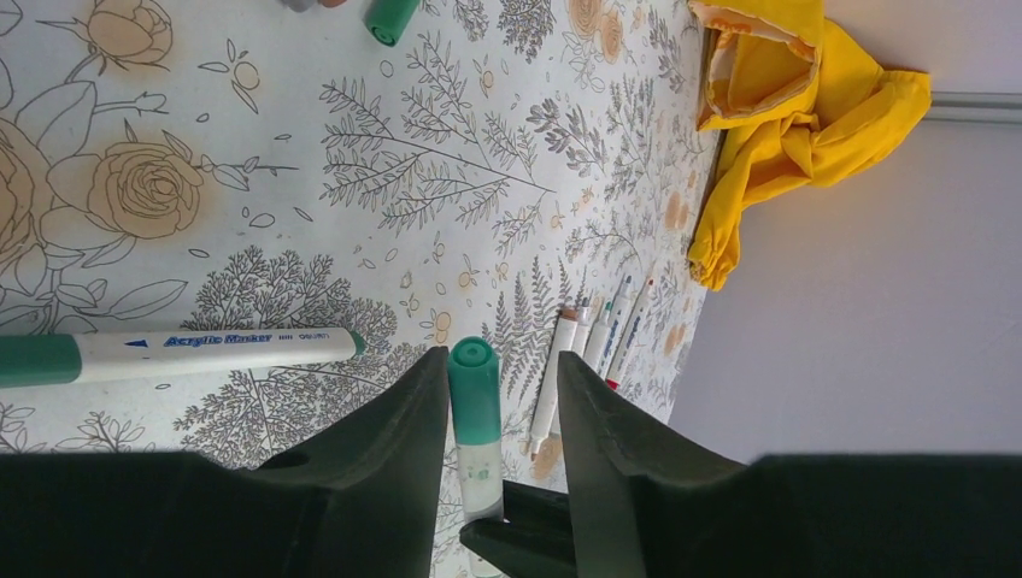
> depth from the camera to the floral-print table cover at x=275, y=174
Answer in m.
0.168
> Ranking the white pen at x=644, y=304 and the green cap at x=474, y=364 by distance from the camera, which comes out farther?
white pen
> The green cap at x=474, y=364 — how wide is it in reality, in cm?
1.2
